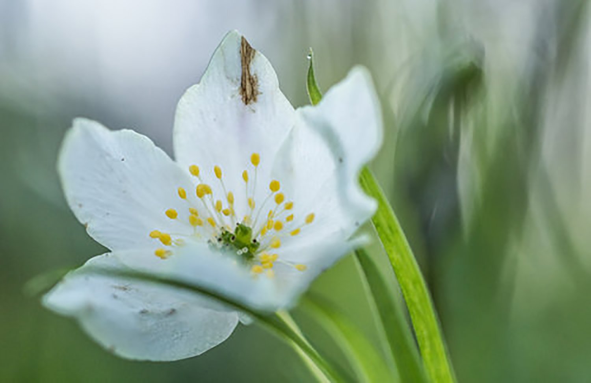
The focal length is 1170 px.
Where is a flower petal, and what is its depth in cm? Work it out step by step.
Location: (139, 314)
Endpoints: (48, 292), (225, 339)
Span in pixels = √((225 - 48)² + (339 - 292)²) = 183 px
Actual span ≈ 1.7 cm
Distance = focal length × actual span / span in pixels = 1170 × 1.7 / 183 = 10.9 cm
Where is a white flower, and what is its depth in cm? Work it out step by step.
Location: (216, 204)
Endpoints: (62, 313), (372, 88)
Span in pixels = √((372 - 62)² + (313 - 88)²) = 383 px
Actual span ≈ 3.8 cm
Distance = focal length × actual span / span in pixels = 1170 × 3.8 / 383 = 11.6 cm
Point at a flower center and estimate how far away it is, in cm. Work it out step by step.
Location: (232, 227)
Endpoints: (165, 213), (311, 223)
Span in pixels = √((311 - 165)² + (223 - 213)²) = 146 px
Actual span ≈ 1.5 cm
Distance = focal length × actual span / span in pixels = 1170 × 1.5 / 146 = 12.0 cm
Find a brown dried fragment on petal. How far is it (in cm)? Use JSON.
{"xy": [246, 75], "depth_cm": 12.4}
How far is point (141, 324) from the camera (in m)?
0.11
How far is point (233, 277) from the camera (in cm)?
9.6
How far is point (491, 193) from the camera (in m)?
0.16
